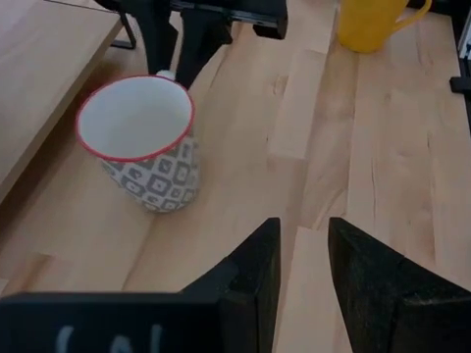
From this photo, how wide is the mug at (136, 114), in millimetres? 70
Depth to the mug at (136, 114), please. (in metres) 0.265
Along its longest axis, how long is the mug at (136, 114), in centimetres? 11.4
